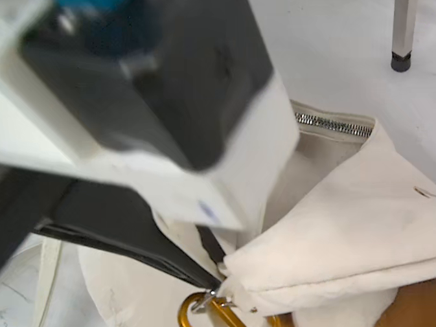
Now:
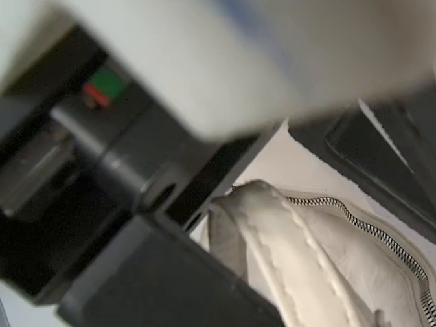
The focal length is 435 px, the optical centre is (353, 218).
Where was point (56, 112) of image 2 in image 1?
moved
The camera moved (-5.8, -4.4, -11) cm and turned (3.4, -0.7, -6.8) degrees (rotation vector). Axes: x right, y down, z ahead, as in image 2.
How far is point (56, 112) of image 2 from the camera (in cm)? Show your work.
Match in image 1: it moved, so can't triangulate
Depth ≈ 7.0 cm
